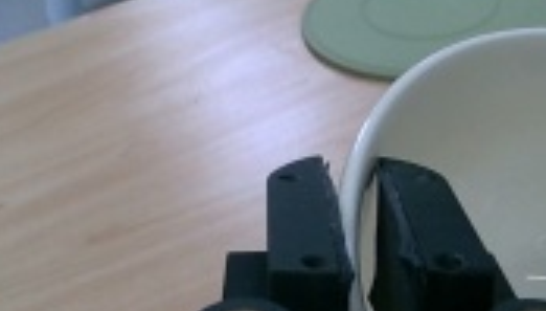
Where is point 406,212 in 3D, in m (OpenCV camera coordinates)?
(0.016, 0.007, 0.083)

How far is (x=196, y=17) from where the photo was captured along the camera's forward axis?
470 mm

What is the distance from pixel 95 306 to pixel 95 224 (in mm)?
51

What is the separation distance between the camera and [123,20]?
487 millimetres

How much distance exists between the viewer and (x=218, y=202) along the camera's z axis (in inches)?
12.48

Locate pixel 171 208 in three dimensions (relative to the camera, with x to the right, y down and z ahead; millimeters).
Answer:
(-48, 25, 319)

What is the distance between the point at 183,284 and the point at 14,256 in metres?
0.09

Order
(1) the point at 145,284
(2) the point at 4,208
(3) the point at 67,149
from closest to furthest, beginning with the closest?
(1) the point at 145,284, (2) the point at 4,208, (3) the point at 67,149

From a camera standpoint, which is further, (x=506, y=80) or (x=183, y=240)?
(x=183, y=240)

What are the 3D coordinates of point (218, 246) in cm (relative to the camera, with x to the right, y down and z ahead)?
(-2.4, 4.0, 29.5)

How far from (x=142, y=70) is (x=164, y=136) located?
0.08m

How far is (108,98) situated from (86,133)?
33 mm

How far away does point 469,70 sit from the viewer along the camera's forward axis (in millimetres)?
118

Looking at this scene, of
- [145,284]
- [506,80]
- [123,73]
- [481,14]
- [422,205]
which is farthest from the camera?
[123,73]

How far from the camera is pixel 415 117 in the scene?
0.381 feet

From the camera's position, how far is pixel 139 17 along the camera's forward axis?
486 millimetres

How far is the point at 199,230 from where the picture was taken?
30.4cm

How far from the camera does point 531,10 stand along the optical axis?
390mm

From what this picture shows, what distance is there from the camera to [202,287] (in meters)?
0.28

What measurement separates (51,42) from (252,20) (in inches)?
5.69

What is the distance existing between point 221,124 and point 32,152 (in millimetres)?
106

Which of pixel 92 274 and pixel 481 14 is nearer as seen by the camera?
pixel 92 274

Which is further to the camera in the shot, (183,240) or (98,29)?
(98,29)
